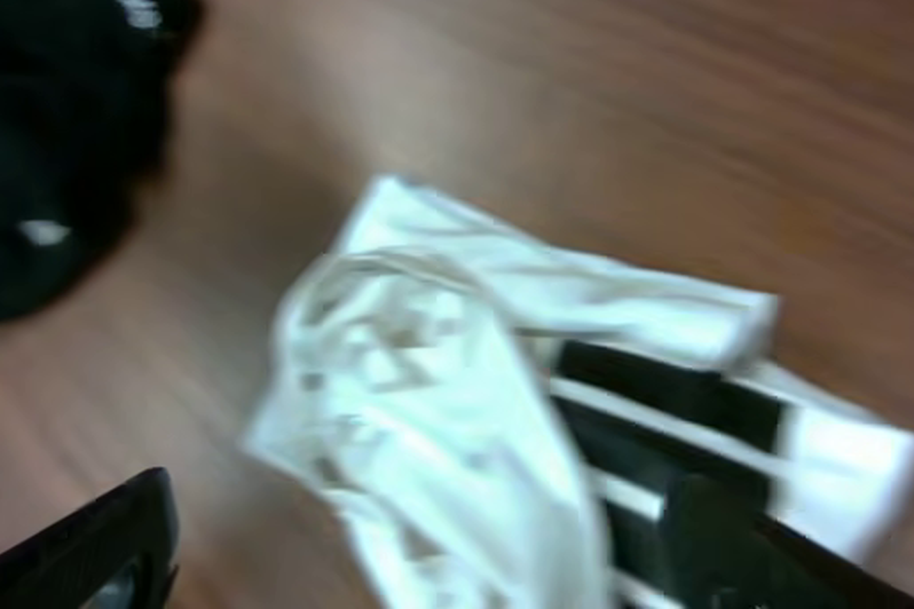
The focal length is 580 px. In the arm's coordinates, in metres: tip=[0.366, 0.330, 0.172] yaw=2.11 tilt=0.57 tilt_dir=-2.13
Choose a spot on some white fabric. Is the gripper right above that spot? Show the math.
White fabric: at (407, 419)
Where the gripper would land: (529, 404)
Gap right in the image ≈ -0.052 m
Gap up in the image ≈ -0.009 m
Image right, in the arm's axes = (cos(yaw), sin(yaw)) = (cos(2.11), sin(2.11)) = (-0.513, 0.858)
Image up, in the arm's axes = (-sin(yaw), cos(yaw)) = (-0.858, -0.513)
Move = gap right * image right + gap up * image up = -0.052 * (-0.513, 0.858) + (-0.009) * (-0.858, -0.513) = (0.034, -0.040) m
Goal = tip + move = (0.366, 0.330) + (0.034, -0.040) = (0.400, 0.290) m
Length of the move = sqrt(0.034^2 + (-0.040)^2) = 0.052 m
Lined up (within 0.02 m)? 0.052 >= 0.02, so no
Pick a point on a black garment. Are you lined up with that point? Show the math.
Black garment: at (29, 55)
Where the gripper would land: (529, 404)
Gap right in the image ≈ -0.311 m
Gap up in the image ≈ 0.197 m
Image right, in the arm's axes = (cos(yaw), sin(yaw)) = (cos(2.11), sin(2.11)) = (-0.513, 0.858)
Image up, in the arm's axes = (-sin(yaw), cos(yaw)) = (-0.858, -0.513)
Move = gap right * image right + gap up * image up = -0.311 * (-0.513, 0.858) + 0.197 * (-0.858, -0.513) = (-0.009, -0.368) m
Goal = tip + move = (0.366, 0.330) + (-0.009, -0.368) = (0.357, -0.038) m
Length of the move = sqrt((-0.009)^2 + (-0.368)^2) = 0.368 m
Lined up (within 0.02 m)? 0.368 >= 0.02, so no
